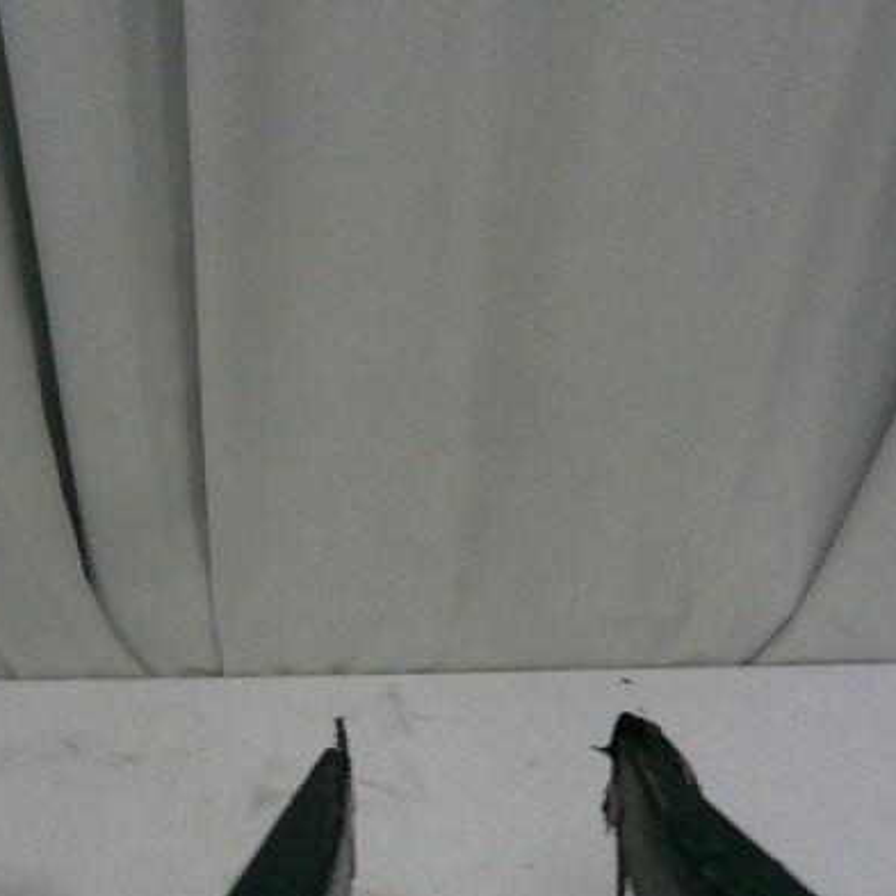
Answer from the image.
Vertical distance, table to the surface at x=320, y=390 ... 21 centimetres
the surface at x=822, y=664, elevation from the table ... 0 centimetres
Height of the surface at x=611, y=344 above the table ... 23 centimetres
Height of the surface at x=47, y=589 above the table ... 9 centimetres
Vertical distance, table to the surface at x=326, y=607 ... 7 centimetres
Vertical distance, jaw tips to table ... 31 centimetres
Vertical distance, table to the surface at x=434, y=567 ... 10 centimetres
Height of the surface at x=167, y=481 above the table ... 16 centimetres
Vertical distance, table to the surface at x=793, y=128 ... 33 centimetres
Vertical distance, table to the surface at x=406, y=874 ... 0 centimetres
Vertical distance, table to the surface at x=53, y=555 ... 12 centimetres
